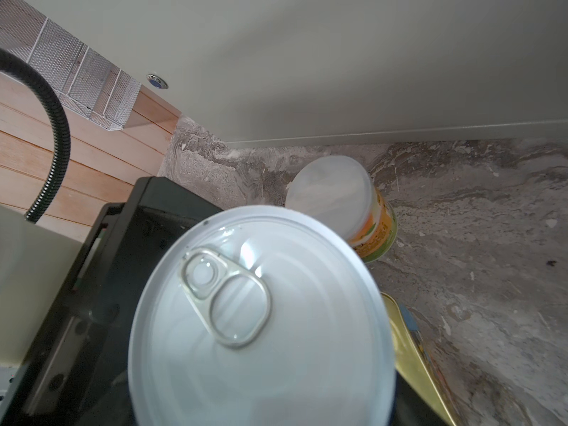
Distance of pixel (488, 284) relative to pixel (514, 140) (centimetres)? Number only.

11.2

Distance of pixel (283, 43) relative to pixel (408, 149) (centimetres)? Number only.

16.2

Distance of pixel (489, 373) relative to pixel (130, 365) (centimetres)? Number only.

23.2

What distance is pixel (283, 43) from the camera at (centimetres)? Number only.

18.4

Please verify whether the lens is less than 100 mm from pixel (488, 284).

No

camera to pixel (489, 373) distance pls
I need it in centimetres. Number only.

18.7

